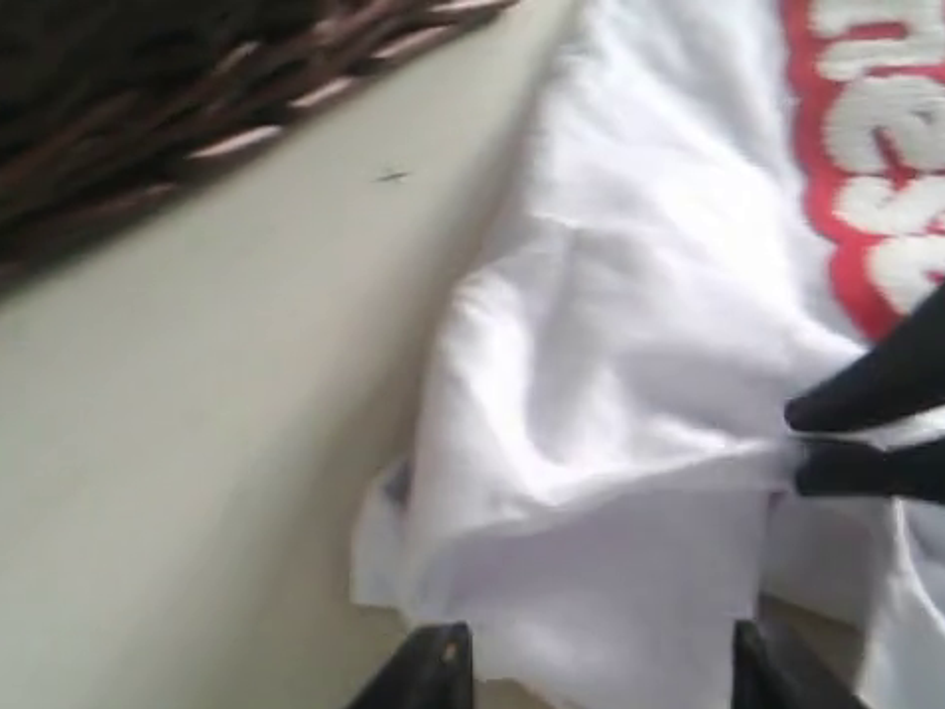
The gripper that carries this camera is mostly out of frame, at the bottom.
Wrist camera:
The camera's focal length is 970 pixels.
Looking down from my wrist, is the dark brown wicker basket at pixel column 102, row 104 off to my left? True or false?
True
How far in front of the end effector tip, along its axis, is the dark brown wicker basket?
Roughly 5.6in
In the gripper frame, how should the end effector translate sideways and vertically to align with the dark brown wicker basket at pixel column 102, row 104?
4.6in to the left, 2.5in up
